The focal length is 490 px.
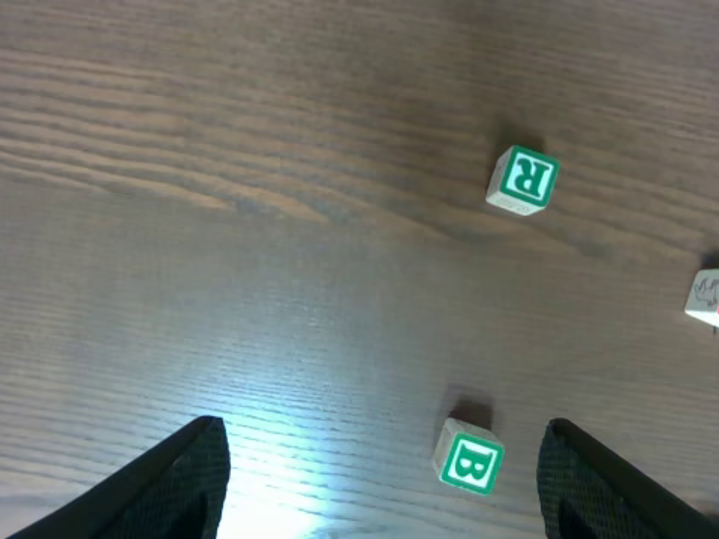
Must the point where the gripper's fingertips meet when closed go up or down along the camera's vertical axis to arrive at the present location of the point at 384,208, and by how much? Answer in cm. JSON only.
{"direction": "up", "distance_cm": 7.2}

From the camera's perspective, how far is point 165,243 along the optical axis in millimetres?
303

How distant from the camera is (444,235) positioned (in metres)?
0.304

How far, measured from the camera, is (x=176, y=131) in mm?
306

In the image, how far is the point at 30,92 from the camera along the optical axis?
0.306 meters

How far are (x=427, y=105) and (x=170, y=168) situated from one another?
0.166 m

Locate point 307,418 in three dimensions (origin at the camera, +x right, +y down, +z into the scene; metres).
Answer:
(-0.031, 0.091, 0.299)

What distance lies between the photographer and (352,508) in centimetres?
29.7

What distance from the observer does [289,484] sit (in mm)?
297

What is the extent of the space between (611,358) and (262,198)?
24.2 cm

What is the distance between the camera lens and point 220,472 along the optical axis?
9.5cm

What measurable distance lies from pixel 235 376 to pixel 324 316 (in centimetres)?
6.5

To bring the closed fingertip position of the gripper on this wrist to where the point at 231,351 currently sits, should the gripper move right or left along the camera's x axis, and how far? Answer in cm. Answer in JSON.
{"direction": "left", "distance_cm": 8.1}

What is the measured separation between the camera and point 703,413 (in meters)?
0.301

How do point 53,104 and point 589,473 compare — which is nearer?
point 589,473

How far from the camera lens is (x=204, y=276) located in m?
0.302

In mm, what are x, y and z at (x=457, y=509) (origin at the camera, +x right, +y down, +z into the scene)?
(61, 149, 297)

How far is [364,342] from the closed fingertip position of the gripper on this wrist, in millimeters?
206

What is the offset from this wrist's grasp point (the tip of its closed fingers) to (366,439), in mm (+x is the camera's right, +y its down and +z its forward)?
(1, 71, 204)

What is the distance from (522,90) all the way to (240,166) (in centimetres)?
18.6

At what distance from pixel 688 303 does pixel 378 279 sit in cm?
20.0

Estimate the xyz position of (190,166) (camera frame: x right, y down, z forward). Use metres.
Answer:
(-0.104, -0.063, 0.305)

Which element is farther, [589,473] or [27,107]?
[27,107]

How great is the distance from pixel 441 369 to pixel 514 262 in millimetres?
81
